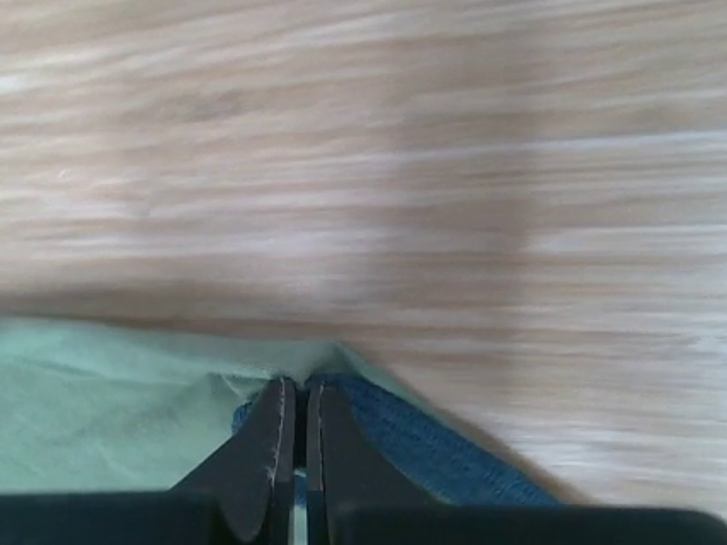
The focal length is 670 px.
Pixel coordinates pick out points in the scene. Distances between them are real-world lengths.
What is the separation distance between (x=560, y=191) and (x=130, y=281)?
0.366 feet

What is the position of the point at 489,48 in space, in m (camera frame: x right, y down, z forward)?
(0.024, -0.043, 0.135)

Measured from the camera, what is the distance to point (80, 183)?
6.85 inches

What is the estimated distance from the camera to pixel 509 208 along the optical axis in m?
0.141

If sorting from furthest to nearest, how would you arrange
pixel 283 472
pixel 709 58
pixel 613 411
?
pixel 613 411, pixel 709 58, pixel 283 472

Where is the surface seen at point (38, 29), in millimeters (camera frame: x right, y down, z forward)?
(-82, -61, 165)

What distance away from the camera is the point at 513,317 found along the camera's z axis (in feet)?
0.481

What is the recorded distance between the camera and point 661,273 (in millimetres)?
135

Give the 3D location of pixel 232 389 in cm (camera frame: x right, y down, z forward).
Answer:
(-3.5, 3.1, 17.3)

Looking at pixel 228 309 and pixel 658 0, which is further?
pixel 228 309

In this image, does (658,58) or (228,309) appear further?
(228,309)

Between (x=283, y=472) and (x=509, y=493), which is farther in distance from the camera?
(x=509, y=493)

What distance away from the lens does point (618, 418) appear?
0.477ft

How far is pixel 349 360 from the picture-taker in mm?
161

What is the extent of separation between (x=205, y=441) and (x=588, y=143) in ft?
0.405

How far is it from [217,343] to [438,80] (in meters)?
0.085

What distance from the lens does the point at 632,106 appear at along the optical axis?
0.129m

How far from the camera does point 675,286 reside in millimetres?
135

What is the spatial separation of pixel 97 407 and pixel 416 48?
134mm

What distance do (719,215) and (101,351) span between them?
6.07 inches

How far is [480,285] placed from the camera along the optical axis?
0.147 metres

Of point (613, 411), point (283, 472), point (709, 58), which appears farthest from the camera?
point (613, 411)

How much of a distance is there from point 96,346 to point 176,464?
0.041 metres
